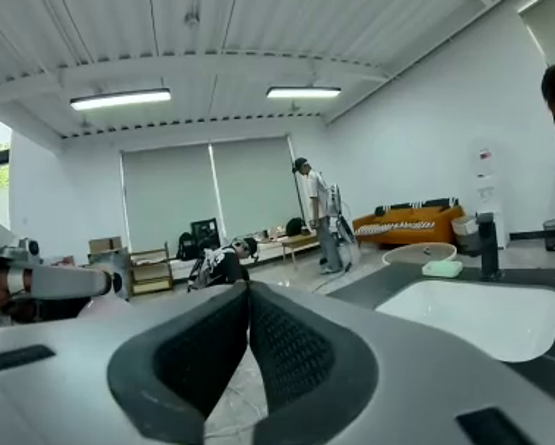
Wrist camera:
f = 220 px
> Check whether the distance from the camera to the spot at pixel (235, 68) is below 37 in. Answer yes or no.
no
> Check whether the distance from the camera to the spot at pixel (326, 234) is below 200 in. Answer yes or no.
yes
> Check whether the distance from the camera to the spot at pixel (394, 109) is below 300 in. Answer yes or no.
yes
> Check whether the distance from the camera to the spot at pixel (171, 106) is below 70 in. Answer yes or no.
no
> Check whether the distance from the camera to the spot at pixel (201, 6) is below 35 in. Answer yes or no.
no
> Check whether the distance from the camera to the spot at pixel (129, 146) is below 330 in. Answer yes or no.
yes
